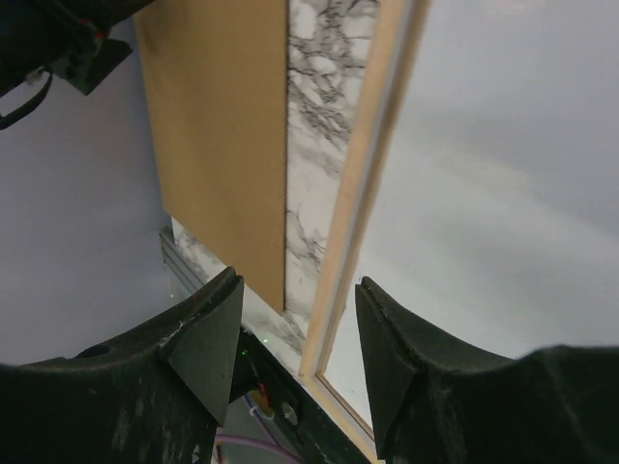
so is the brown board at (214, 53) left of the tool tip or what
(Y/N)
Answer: Y
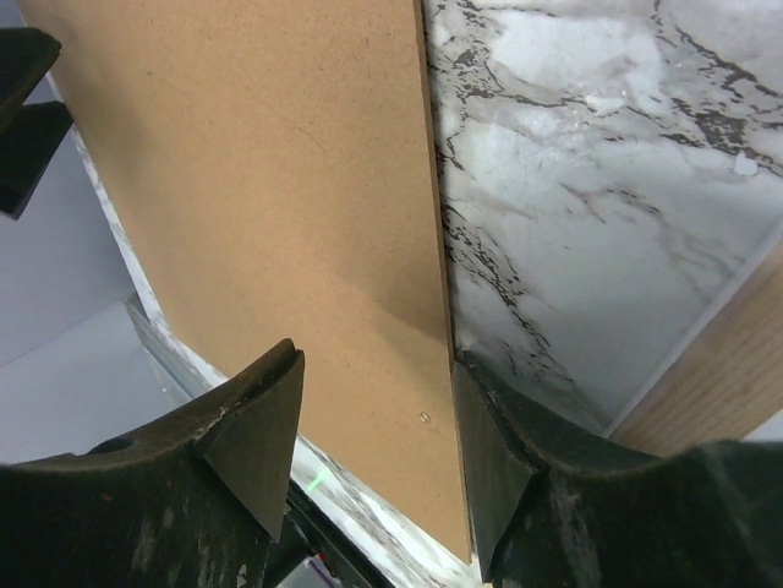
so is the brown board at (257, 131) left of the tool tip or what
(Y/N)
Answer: Y
